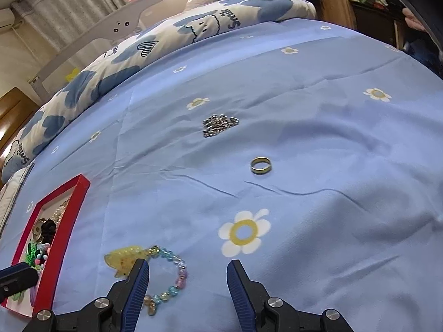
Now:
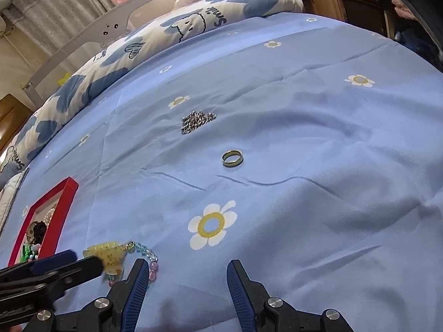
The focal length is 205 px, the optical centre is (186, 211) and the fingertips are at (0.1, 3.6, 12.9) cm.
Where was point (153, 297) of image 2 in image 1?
[183, 305]
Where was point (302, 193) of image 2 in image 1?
[335, 204]
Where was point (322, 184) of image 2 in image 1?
[351, 197]
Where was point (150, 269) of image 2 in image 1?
[178, 276]
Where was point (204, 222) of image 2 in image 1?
[236, 229]
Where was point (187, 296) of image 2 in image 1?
[223, 305]
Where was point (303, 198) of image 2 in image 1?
[335, 210]
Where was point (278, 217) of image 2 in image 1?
[313, 227]
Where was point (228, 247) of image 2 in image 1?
[266, 255]
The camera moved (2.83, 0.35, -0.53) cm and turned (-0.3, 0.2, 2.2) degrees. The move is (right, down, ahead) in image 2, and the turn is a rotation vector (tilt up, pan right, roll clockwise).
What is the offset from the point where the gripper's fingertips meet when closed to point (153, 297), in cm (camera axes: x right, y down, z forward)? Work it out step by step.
Match in image 1: (183, 305)
Lens distortion: too large to triangulate
Depth by eye ≈ 16.2 cm
Right of the camera ≈ -2.8 cm
Down from the camera ≈ 7.3 cm
From the fingertips = (right, down, depth) − fingertips = (-2.8, 7.3, 16.2) − (0.1, 3.6, 12.9) = (-2.9, 3.7, 3.3) cm
Would the fingertips close on that exact spot? no
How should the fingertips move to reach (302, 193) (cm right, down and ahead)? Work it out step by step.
Match in image 1: (335, 204)
Lens distortion: too large to triangulate
Depth by eye ≈ 13.2 cm
Right of the camera ≈ 8.6 cm
Down from the camera ≈ -1.3 cm
From the fingertips = (right, down, depth) − fingertips = (8.6, -1.3, 13.2) − (0.1, 3.6, 12.9) = (8.5, -4.9, 0.3) cm
Would the fingertips close on that exact spot? no
